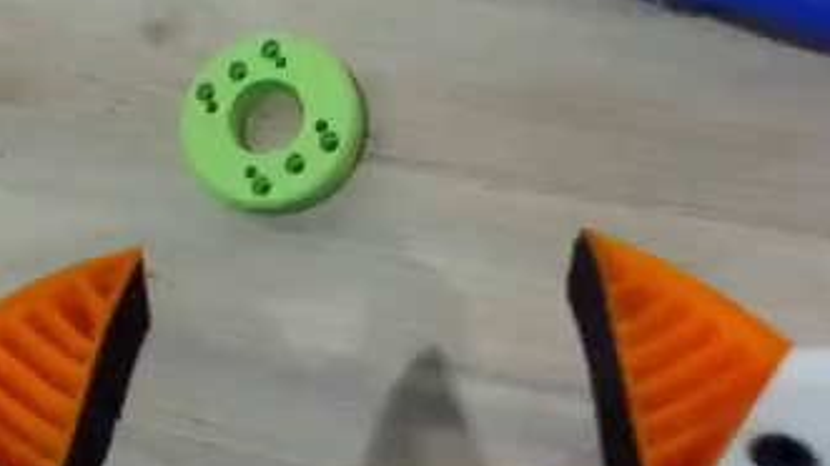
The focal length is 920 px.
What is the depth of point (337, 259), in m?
0.439
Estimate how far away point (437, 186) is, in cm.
43.6
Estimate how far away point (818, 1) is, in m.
0.378
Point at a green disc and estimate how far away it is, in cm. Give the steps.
Pixel: (262, 179)
Edge pixels: (209, 189), (337, 61)
Span in the image = sqrt((337 - 209)^2 + (189 - 61)^2) = 181 px
Real span: about 8.7 cm
Distance = focal length * real span / span in the image = 920 * 8.7 / 181 = 44.2 cm
